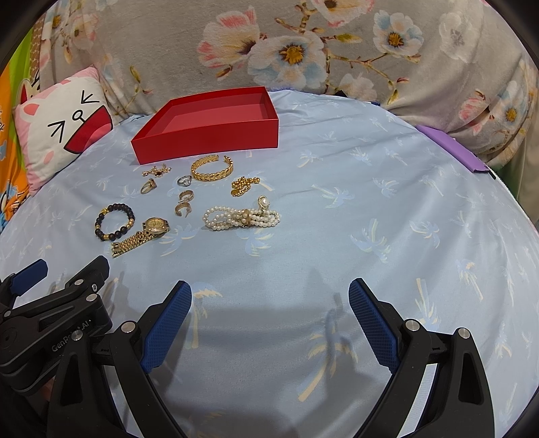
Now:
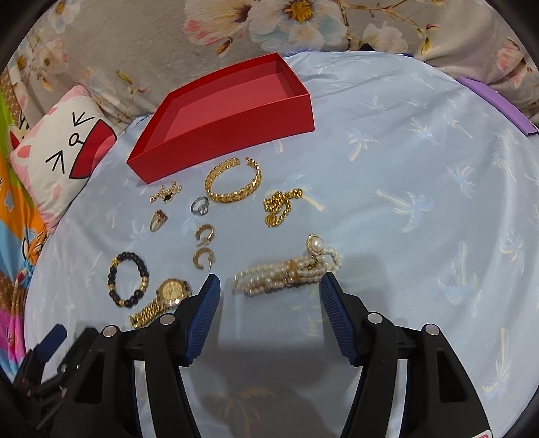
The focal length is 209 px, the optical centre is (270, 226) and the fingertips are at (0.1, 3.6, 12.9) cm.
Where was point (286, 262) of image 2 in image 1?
[241, 210]
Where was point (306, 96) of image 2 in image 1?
[276, 120]
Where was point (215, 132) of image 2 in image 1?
[205, 134]
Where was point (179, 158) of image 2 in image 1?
[171, 149]
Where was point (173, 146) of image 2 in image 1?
[169, 138]
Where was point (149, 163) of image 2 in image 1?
[147, 147]
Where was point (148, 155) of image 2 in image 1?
[148, 140]
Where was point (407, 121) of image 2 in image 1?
[350, 149]
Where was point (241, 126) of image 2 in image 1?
[225, 133]
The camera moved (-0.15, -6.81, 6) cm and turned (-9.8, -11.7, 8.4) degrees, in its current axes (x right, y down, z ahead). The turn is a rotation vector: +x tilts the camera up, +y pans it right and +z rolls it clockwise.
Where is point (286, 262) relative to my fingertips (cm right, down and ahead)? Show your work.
In image 1: (241, 210)
Lens distortion: small
With the camera's turn undone = (241, 210) rotated by (9.8, 11.7, -8.4) degrees = (279, 175)
Parallax in y = 175 - 262 = -87 px
Pixels from centre = 175 - 226 = -51 px
Depth = (focal length · move down - pixels from centre · move ahead) / parallax = (209 · (-6.81) - (-51) · 6) / (-87) = (-1423.29 - (-306)) / (-87) = -1117.29 / (-87) = 12.8 cm
Right of the camera = (x - centre x) · depth / focal length = (286 - 270) · 12.8 / 209 = 1.0 cm
Down from the camera = (y - centre y) · depth / focal length = (262 - 226) · 12.8 / 209 = 2.2 cm
Offset = (right, down, depth) - fingertips = (1.0, 2.2, 12.8) - (0.1, 3.6, 12.9) = (0.9, -1.4, -0.1) cm
Would the fingertips close on that exact spot? maybe
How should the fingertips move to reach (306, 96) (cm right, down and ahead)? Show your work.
In image 1: (276, 120)
Lens distortion: too large to triangulate
Depth by eye ≈ 18.1 cm
Right of the camera ≈ 3.6 cm
Down from the camera ≈ -13.3 cm
Offset = (right, down, depth) - fingertips = (3.6, -13.3, 18.1) - (0.1, 3.6, 12.9) = (3.5, -16.9, 5.2) cm
Would the fingertips close on that exact spot? no
